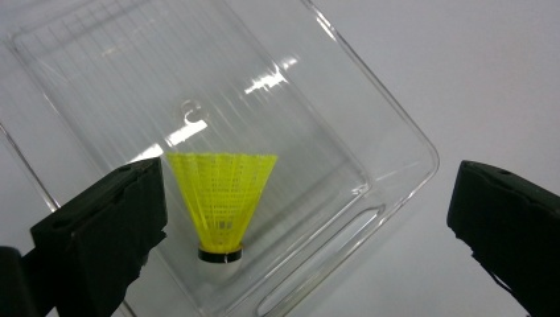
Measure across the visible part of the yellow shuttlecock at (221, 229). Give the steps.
Actual span ≈ 7.3 cm
Edges: (221, 153), (221, 279)
Span in pixels = 279 − 153 = 126 px
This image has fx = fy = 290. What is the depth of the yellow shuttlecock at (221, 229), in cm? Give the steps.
Distance from the camera = focal length × actual span ÷ span in pixels = 290 × 7.3 ÷ 126 = 16.8 cm
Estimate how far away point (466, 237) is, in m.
0.083
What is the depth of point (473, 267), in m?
0.216
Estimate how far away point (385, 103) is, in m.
0.236
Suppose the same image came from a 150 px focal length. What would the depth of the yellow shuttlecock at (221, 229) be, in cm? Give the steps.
Distance from the camera = focal length × actual span ÷ span in pixels = 150 × 7.3 ÷ 126 = 8.7 cm
